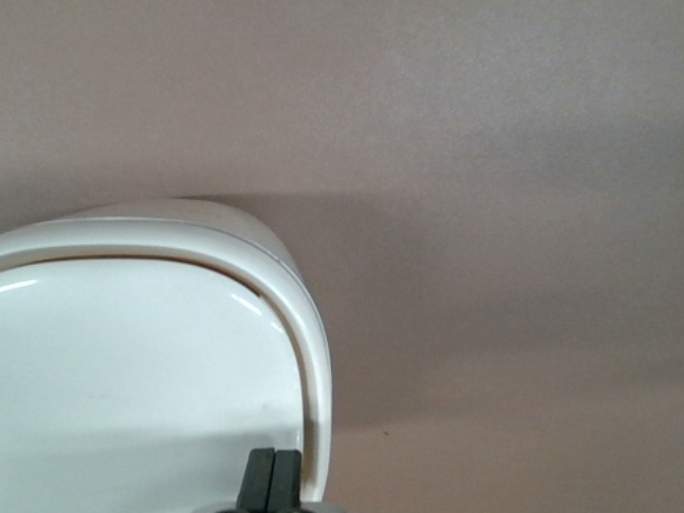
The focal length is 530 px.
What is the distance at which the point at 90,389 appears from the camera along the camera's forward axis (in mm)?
150

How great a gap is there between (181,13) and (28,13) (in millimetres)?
71

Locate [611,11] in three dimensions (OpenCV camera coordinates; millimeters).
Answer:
(138, -126, 285)

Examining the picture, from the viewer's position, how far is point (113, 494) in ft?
0.524

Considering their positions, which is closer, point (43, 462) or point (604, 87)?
point (43, 462)

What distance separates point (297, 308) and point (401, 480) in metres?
0.225

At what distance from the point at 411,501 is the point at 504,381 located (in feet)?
0.322

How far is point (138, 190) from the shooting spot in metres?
0.270

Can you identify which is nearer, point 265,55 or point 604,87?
point 265,55

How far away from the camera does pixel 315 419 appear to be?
161mm

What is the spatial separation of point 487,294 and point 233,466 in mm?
196

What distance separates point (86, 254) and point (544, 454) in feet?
1.020

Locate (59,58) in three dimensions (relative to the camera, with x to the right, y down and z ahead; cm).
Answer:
(-13.6, -9.5, 25.2)

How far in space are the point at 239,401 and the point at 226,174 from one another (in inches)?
5.92

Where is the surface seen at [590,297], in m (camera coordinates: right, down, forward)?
(0.147, 0.024, 0.321)

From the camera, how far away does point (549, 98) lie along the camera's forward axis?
291 mm

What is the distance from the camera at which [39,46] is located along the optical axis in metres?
0.249

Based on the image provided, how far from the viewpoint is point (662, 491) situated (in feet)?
1.190

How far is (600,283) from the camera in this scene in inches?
12.59

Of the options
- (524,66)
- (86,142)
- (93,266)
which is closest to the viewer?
(93,266)

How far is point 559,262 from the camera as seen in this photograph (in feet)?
1.026

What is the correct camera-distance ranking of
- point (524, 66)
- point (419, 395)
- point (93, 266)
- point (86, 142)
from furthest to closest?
point (419, 395) > point (524, 66) > point (86, 142) > point (93, 266)

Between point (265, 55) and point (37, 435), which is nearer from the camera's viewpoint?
point (37, 435)
